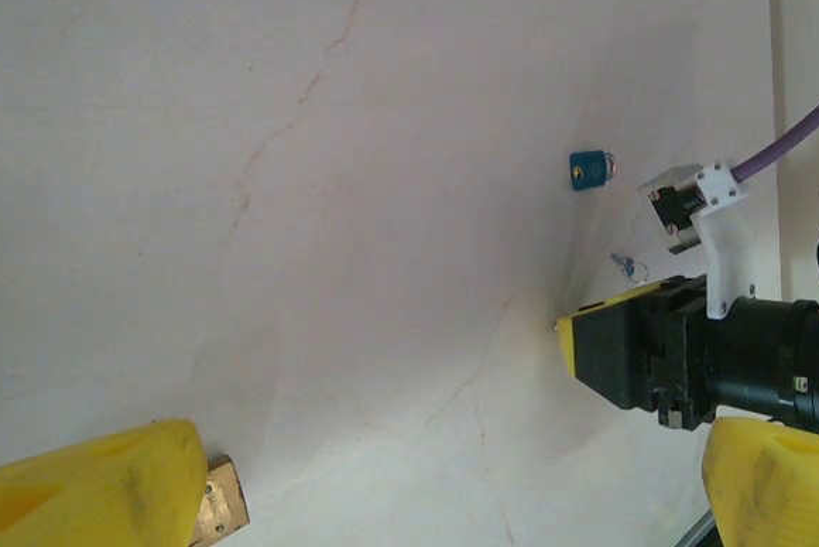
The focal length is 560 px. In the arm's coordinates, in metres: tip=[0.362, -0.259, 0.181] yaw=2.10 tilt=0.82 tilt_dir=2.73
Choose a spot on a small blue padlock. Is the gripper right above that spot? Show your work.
Small blue padlock: at (592, 170)
Where the gripper would land: (185, 331)
Error right in the picture: about 0.244 m
Error up in the picture: about 0.077 m
Picture right, in the arm's axes = (cos(yaw), sin(yaw)) = (cos(2.10), sin(2.10)) = (-0.505, 0.863)
Picture up, in the arm's axes = (-sin(yaw), cos(yaw)) = (-0.863, -0.505)
Move = error right * picture right + error up * picture up = 0.244 * (-0.505, 0.863) + 0.077 * (-0.863, -0.505) = (-0.190, 0.172) m
Target = tip + move = (0.362, -0.259) + (-0.190, 0.172) = (0.172, -0.087) m
Distance to move = sqrt((-0.190)^2 + 0.172^2) = 0.256 m
Lined up (within 0.02 m)? 0.256 >= 0.02, so no
